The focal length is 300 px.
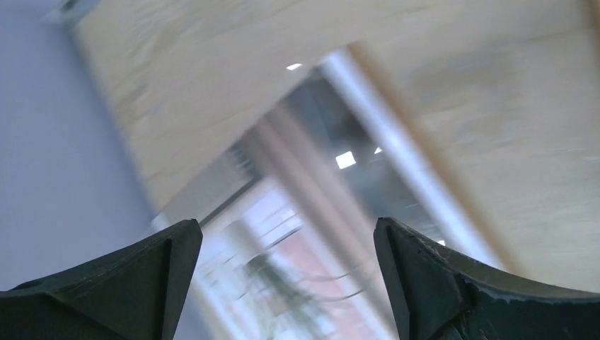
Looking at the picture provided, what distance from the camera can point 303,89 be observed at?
26.7 centimetres

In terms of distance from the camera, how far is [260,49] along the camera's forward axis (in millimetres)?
278

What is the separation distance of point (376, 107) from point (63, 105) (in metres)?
0.36

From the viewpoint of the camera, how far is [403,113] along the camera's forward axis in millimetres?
245

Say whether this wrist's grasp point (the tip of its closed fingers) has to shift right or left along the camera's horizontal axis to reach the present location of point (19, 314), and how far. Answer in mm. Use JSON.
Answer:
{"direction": "left", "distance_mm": 44}

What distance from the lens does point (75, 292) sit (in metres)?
0.07

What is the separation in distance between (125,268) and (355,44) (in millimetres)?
228

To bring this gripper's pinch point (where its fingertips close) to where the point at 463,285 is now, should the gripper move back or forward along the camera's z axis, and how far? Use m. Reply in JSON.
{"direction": "back", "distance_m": 0.075}

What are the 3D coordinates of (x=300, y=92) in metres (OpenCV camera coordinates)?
(-0.004, -0.071, 0.269)

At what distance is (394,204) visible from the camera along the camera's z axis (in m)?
0.26

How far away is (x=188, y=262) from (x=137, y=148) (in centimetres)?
28.3

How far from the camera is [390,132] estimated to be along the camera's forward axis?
0.25m

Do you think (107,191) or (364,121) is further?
(107,191)

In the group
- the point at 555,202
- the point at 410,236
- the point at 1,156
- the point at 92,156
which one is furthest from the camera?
the point at 92,156

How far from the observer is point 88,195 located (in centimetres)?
35.2

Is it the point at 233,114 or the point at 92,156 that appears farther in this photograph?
the point at 92,156

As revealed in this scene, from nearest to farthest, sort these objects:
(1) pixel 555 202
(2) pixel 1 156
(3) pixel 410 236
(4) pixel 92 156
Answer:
1. (3) pixel 410 236
2. (1) pixel 555 202
3. (2) pixel 1 156
4. (4) pixel 92 156

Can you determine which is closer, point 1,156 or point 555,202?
point 555,202

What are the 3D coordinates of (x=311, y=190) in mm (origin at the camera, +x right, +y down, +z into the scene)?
(7, 17, 286)

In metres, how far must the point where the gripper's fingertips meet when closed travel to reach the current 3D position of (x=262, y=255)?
0.19

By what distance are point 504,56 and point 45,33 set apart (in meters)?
0.49

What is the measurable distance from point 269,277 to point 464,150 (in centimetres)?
22.9

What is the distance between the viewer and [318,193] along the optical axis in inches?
11.19

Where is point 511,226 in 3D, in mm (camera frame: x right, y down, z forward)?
(162, 42, 235)

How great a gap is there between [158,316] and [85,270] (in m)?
0.03

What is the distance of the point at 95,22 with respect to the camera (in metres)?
0.34

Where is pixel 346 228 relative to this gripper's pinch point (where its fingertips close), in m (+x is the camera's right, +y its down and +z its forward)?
(0.046, 0.026, 0.134)
